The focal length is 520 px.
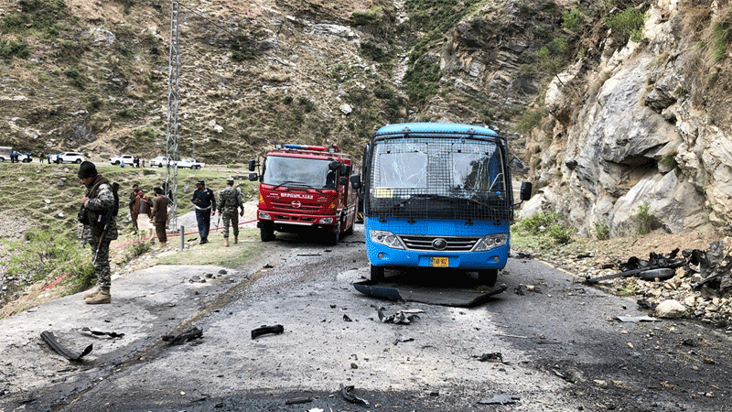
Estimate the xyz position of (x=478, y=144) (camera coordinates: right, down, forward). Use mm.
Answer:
(1939, -1068, 9008)

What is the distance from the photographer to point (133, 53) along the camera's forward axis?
6047 centimetres

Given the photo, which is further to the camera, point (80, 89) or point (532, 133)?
point (80, 89)

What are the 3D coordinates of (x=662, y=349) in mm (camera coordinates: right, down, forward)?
(3246, 1565, 5691)

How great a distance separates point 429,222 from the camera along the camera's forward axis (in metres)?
8.24

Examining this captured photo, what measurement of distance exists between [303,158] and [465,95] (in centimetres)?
5157

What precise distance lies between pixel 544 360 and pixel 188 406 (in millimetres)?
3389

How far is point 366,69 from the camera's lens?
69938 millimetres

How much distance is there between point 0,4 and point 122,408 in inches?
2855

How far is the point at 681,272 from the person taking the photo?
9.02 meters

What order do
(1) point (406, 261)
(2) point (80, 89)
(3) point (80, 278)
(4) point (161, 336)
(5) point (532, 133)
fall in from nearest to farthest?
(4) point (161, 336)
(1) point (406, 261)
(3) point (80, 278)
(5) point (532, 133)
(2) point (80, 89)

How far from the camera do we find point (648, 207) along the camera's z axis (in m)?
12.8

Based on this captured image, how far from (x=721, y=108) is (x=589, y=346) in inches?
317

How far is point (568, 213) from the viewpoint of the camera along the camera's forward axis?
19.8 meters

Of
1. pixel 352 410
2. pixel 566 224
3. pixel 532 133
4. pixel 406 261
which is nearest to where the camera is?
pixel 352 410

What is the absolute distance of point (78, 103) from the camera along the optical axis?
52781 mm

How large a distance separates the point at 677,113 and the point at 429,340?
35.4ft

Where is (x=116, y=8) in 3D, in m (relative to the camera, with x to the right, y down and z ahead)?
(-30.45, -24.08, 63.59)

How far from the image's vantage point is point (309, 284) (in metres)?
9.28

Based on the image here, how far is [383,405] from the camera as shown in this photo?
4.02m

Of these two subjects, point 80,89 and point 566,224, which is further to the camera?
point 80,89

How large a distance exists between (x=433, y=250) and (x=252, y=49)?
63349 millimetres

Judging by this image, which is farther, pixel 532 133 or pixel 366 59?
pixel 366 59
